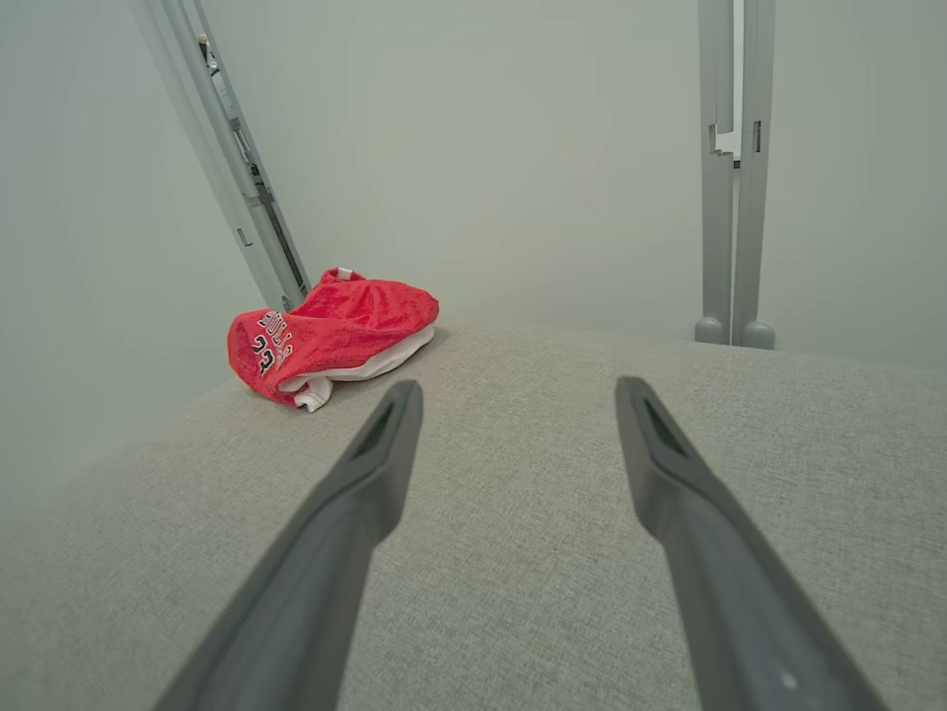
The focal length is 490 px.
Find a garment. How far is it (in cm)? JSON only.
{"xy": [327, 336], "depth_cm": 43.8}
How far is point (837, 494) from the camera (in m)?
0.251
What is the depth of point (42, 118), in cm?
69.6
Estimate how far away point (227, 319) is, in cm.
95.8
